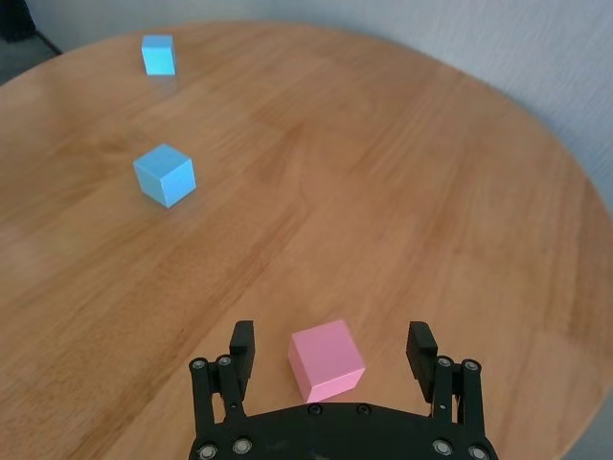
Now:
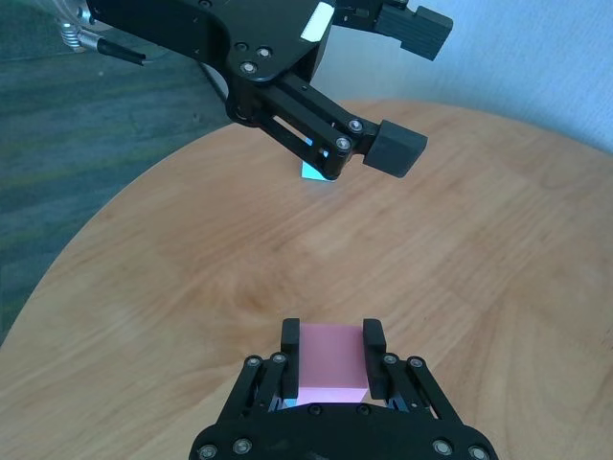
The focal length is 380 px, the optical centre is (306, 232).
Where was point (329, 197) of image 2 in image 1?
[170, 85]
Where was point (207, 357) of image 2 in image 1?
[80, 180]
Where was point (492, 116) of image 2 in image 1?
[303, 25]
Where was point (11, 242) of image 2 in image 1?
out of view
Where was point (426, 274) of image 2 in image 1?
[247, 118]
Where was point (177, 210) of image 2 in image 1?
[41, 104]
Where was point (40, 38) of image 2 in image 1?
out of view
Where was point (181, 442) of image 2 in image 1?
[66, 223]
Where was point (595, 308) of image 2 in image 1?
[365, 121]
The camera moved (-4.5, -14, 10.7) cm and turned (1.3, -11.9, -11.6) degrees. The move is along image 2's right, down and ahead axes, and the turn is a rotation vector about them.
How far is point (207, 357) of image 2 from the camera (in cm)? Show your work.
Match in image 1: (80, 180)
Lens distortion: small
Without the rotation = (80, 180) rotated by (-1.3, 11.9, 11.6) degrees = (189, 160)
Shift in y = 160 - 357 = -197 px
Pixels from centre = 160 - 232 = -72 px
Depth = (focal length · move down - pixels from centre · move ahead) / shift = (380 · (-14) - (-72) · 10.7) / (-197) = (-5320 - (-770.4)) / (-197) = -4549.6 / (-197) = 23.1 cm
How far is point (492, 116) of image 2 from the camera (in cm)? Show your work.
Match in image 1: (303, 25)
Lens distortion: small
Without the rotation = (303, 25) rotated by (-1.3, 11.9, 11.6) degrees = (424, 41)
Shift in y = 41 - 116 = -75 px
Pixels from centre = 41 - 232 = -191 px
Depth = (focal length · move down - pixels from centre · move ahead) / shift = (380 · (-14) - (-191) · 10.7) / (-75) = (-5320 - (-2043.7)) / (-75) = -3276.3 / (-75) = 43.7 cm
